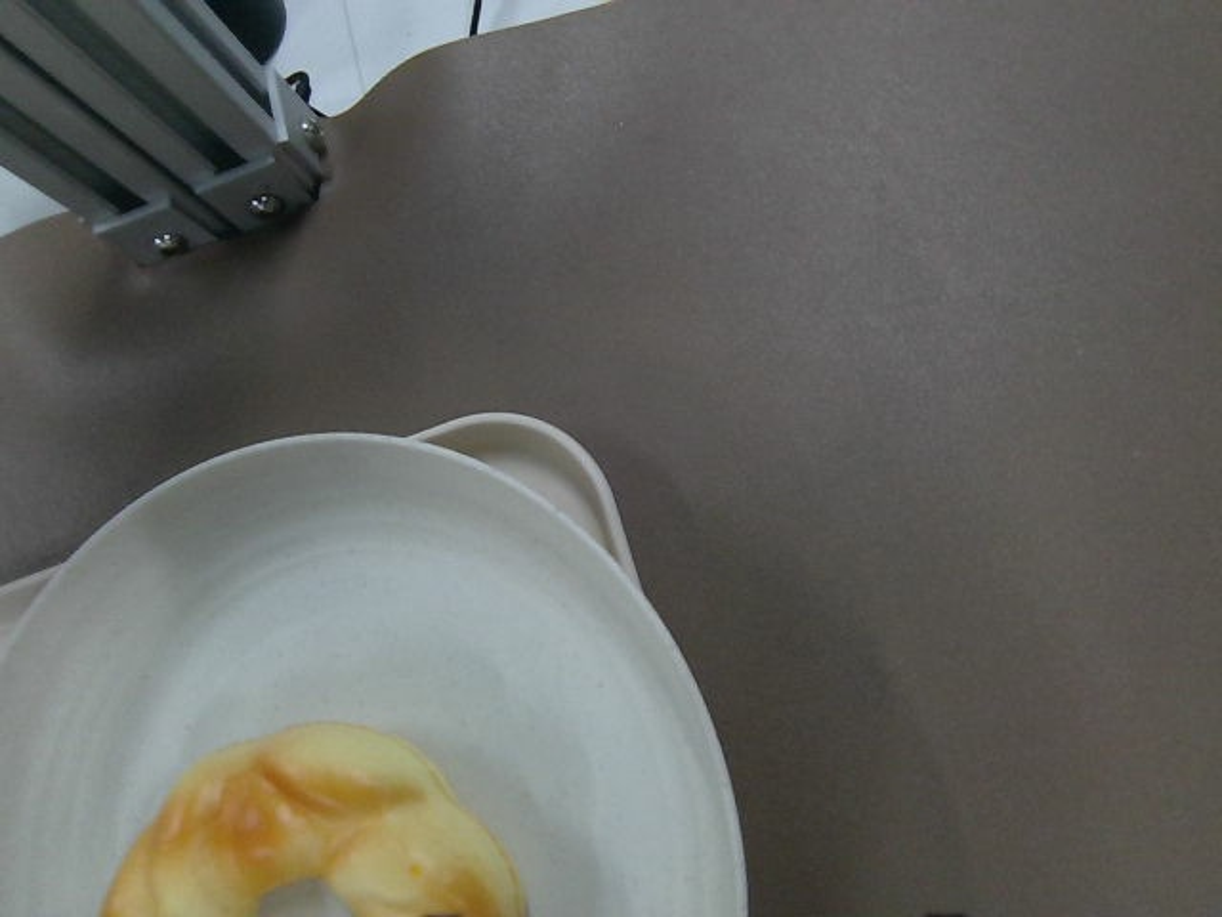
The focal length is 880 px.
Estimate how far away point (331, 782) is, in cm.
19.5
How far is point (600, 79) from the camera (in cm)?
26.2
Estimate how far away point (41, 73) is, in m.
0.206
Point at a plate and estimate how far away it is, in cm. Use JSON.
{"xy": [354, 577], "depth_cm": 23.2}
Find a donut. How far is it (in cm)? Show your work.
Pixel: (337, 803)
Opposite edges: (313, 725), (313, 877)
Size in pixels = 877 − 725 = 152 px
True size ≈ 3.3 cm
Distance from the camera = focal length × true size / size in pixels = 880 × 3.3 / 152 = 19.1 cm
